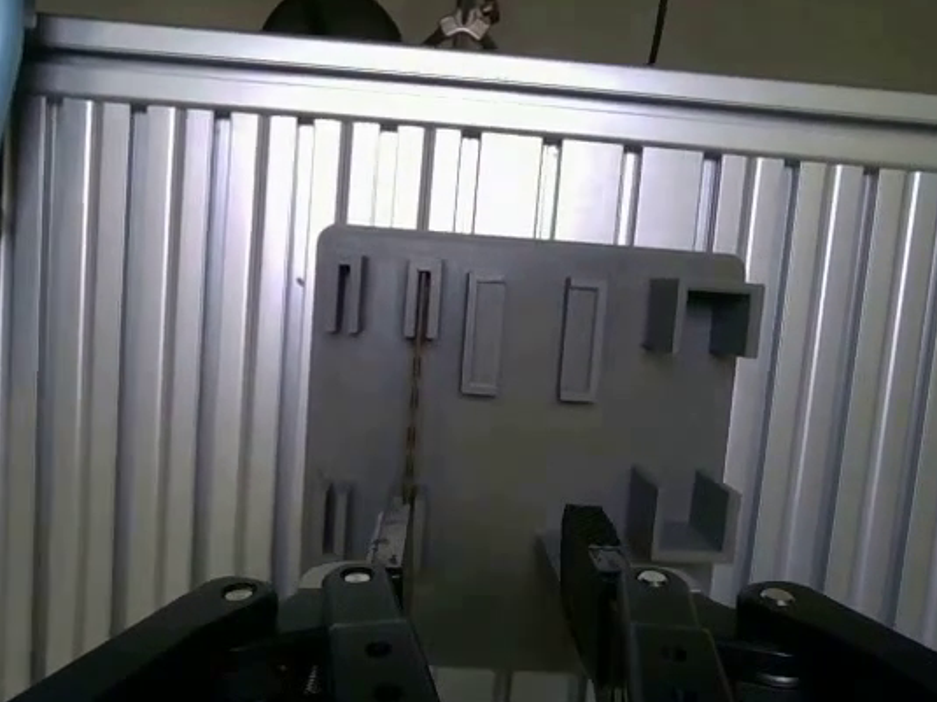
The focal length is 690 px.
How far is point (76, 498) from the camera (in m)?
0.341
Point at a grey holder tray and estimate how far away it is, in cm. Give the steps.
Position in the image: (580, 359)
Endpoints: (511, 666), (542, 242)
Size in pixels = √((542 − 511)² + (666 − 242)²) = 425 px
Real size ≈ 21.3 cm
Depth = focal length × real size ÷ size in pixels = 690 × 21.3 ÷ 425 = 34.6 cm
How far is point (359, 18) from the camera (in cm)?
105.2
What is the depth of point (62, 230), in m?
0.331
